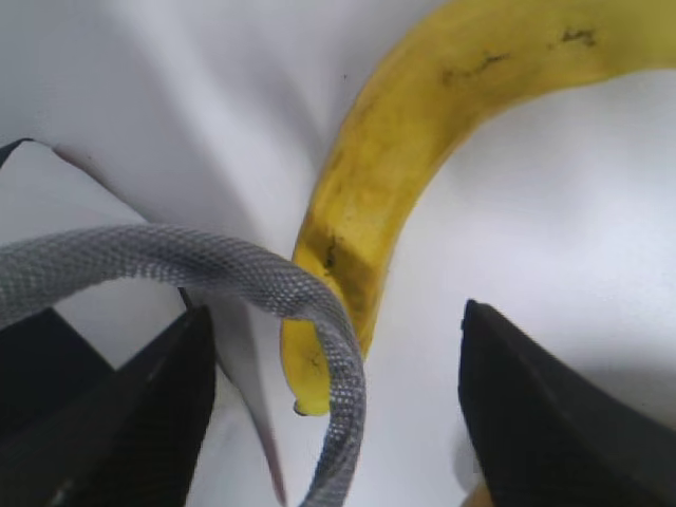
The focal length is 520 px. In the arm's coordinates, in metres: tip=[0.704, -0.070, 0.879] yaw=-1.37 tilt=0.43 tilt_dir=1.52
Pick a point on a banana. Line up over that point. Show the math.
Banana: at (482, 57)
Spot straight below the gripper: (423, 234)
Offset right in the picture ≈ 0.022 m
Offset up in the picture ≈ 0.063 m
Picture right, in the arm's axes = (cos(yaw), sin(yaw)) = (cos(-1.37), sin(-1.37)) = (0.199, -0.980)
Picture up, in the arm's axes = (-sin(yaw), cos(yaw)) = (0.980, 0.199)
Move = offset right × picture right + offset up × picture up = 0.022 × (0.199, -0.980) + 0.063 × (0.980, 0.199) = (0.066, -0.009) m
Goal = tip + move = (0.704, -0.070) + (0.066, -0.009) = (0.770, -0.079) m
Distance to move = √(0.066² + (-0.009)²) = 0.067 m
Already lined up (within 0.02 m)? 0.067 ≥ 0.02, so no
